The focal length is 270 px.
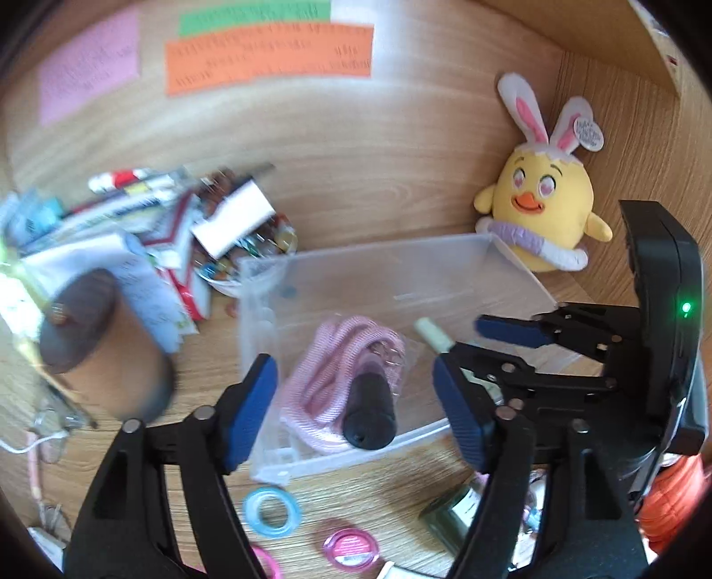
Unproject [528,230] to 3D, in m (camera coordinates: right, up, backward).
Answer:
(0.207, 0.069, -0.277)

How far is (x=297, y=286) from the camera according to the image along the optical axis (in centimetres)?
24.7

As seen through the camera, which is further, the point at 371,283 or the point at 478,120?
the point at 478,120

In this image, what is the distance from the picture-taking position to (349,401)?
0.422 ft

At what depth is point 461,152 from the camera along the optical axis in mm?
325

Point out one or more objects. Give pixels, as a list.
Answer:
- bagged pink rope [329,356]

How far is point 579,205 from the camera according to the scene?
0.245 metres

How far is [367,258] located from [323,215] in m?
0.122

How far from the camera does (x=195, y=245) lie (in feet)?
0.766

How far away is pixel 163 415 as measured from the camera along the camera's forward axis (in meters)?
0.179

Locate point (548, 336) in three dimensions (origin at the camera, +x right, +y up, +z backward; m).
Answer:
(0.124, -0.031, -0.144)

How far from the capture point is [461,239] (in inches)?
10.13

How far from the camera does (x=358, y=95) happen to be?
9.42 inches

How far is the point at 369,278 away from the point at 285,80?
0.218m

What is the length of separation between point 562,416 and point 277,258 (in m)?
0.219

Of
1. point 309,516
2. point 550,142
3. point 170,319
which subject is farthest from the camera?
point 550,142

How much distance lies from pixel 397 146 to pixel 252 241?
20.1cm
